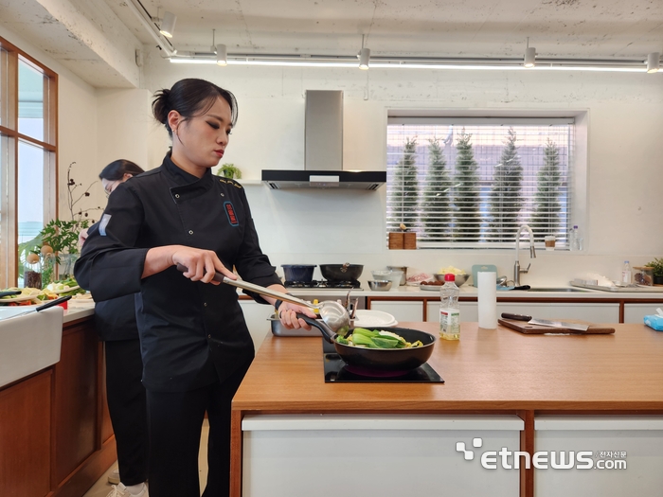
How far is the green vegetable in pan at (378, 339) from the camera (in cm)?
120.9
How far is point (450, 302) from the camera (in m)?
1.626
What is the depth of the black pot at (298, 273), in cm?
336.7
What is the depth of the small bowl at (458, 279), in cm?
357.7
